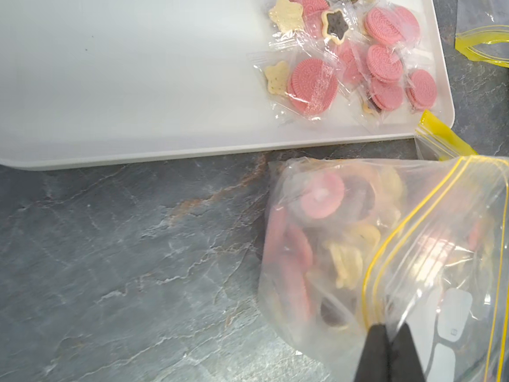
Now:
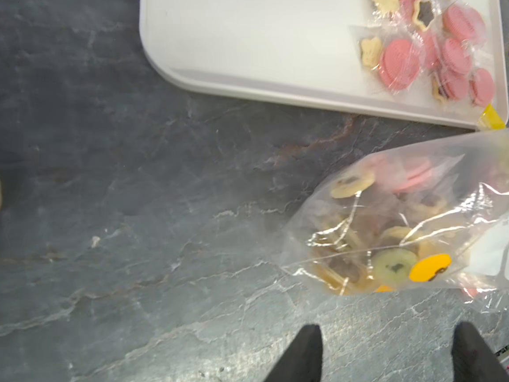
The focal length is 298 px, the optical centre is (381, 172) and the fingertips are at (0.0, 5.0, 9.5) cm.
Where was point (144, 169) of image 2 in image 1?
out of view
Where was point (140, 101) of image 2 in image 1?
out of view
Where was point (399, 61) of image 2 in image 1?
[310, 83]
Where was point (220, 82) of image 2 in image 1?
[77, 155]
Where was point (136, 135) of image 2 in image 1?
out of view
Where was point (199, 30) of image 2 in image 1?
[45, 98]
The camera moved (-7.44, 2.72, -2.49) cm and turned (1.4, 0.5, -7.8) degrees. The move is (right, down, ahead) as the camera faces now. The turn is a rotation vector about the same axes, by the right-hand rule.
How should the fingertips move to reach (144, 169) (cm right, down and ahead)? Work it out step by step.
Match in image 1: out of view, so can't triangulate
Depth ≈ 19.1 cm
Right of the camera = (x - centre x) × depth / focal length = (144 - 381) × 19.1 / 298 = -15.2 cm
Down from the camera = (y - centre y) × depth / focal length = (169 - 172) × 19.1 / 298 = -0.2 cm
Offset = (right, down, depth) - fingertips = (-15.2, -0.2, 19.1) - (0.0, 5.0, 9.5) = (-15.2, -5.2, 9.6) cm
Between the fingers? no
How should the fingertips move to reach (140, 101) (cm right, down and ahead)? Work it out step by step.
Match in image 1: out of view, so can't triangulate
Depth ≈ 19.3 cm
Right of the camera ≈ -15.6 cm
Down from the camera ≈ -4.3 cm
Offset = (right, down, depth) - fingertips = (-15.6, -4.3, 19.3) - (0.0, 5.0, 9.5) = (-15.6, -9.3, 9.8) cm
Between the fingers? no
